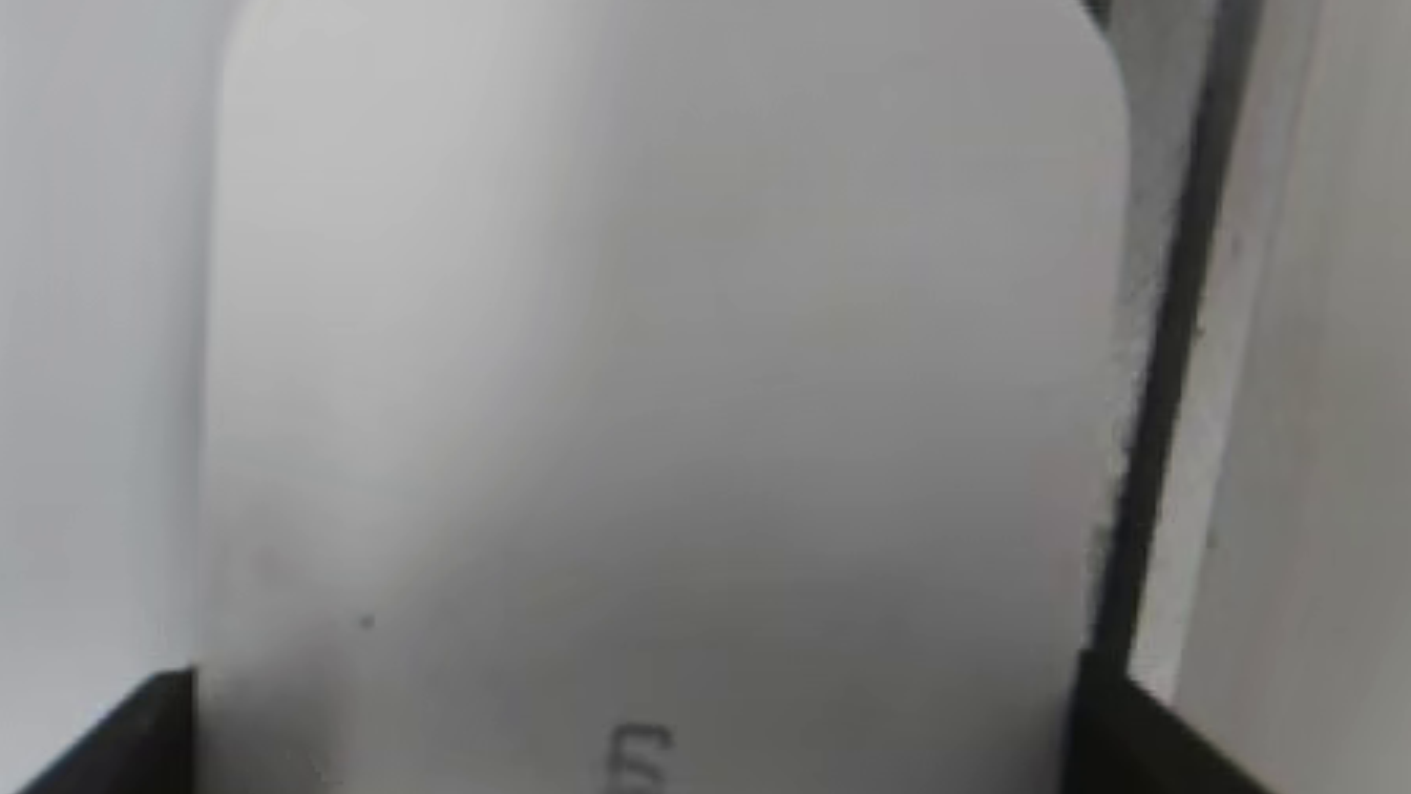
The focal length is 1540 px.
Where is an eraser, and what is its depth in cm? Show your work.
Position in the image: (659, 373)
Edges: (208, 563), (1086, 601)
Size in pixels = √((1086 - 208)² + (601 - 563)²) = 879 px
Physical size ≈ 6.0 cm
Distance from the camera = focal length · physical size / size in pixels = 1540 · 6.0 / 879 = 10.5 cm
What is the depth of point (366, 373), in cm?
10.3
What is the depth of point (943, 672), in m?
0.10
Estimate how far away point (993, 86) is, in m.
0.10
